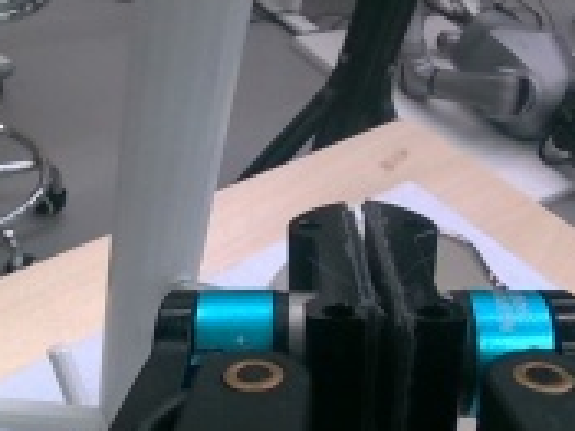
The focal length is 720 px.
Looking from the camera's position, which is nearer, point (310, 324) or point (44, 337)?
point (310, 324)

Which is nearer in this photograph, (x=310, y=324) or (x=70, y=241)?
(x=310, y=324)

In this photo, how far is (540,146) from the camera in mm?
1918

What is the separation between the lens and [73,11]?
2.007m

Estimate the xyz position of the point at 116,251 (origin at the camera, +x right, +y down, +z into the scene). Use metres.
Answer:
(-0.036, 0.008, 0.150)

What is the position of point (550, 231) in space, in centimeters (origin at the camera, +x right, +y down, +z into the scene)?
(21.8, 1.4, 59.0)

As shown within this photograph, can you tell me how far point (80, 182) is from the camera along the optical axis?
4.770 feet

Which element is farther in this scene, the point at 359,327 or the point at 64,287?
the point at 64,287

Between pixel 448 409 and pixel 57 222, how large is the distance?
134.9 cm

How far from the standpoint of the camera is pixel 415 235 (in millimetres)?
107

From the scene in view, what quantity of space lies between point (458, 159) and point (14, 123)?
3.873 ft

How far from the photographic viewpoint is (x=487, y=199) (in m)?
0.607

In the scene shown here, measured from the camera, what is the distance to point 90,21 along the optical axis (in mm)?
1983

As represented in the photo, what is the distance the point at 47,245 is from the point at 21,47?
724 mm

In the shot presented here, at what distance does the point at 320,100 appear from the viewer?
56.02 inches

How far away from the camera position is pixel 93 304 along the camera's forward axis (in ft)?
1.315

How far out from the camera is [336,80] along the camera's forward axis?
139.7cm

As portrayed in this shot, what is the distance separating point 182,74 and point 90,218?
131.1 cm

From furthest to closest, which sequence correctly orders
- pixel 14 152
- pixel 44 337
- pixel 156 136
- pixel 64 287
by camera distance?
pixel 14 152, pixel 64 287, pixel 44 337, pixel 156 136

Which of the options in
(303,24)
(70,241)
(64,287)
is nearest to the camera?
(64,287)

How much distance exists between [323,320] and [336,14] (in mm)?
2387

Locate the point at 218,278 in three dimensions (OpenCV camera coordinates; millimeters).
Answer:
(-41, 38, 428)

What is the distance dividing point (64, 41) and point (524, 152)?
4.071 ft
